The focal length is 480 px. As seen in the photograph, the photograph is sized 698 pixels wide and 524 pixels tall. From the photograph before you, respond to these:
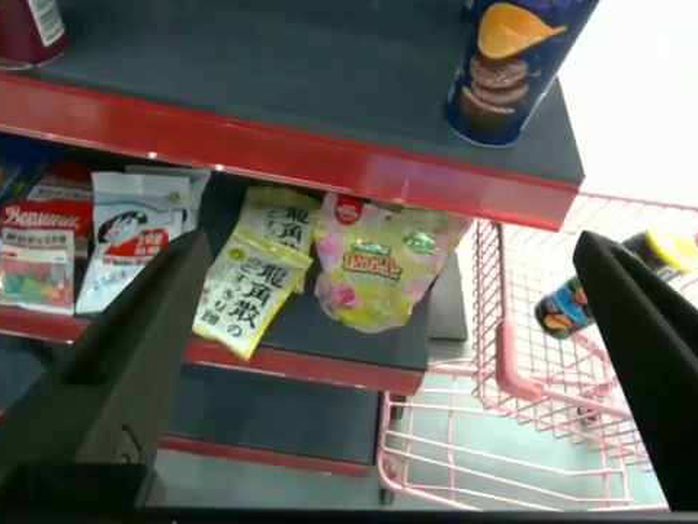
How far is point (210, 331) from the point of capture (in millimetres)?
668

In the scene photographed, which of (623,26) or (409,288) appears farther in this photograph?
(623,26)

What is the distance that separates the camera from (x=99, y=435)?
0.07m

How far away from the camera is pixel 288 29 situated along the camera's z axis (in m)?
0.41

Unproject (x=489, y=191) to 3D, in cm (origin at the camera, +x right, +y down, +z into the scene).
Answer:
(10.6, -5.3, 36.3)

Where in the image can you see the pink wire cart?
(530,438)

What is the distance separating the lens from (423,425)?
47.43 inches

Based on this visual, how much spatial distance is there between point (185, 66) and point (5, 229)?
507 mm

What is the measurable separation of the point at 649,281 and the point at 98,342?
0.11 m

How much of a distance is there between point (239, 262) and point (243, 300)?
0.219 ft

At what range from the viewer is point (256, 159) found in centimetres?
34.7

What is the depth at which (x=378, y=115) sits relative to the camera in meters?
0.36

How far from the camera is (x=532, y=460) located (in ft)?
4.03

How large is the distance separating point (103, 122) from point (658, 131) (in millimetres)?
2546

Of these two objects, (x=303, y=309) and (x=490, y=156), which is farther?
(x=303, y=309)

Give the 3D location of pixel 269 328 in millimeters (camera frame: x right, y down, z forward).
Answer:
(-117, 98, 712)

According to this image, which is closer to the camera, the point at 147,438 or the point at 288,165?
the point at 147,438

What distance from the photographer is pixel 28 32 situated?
1.022 ft
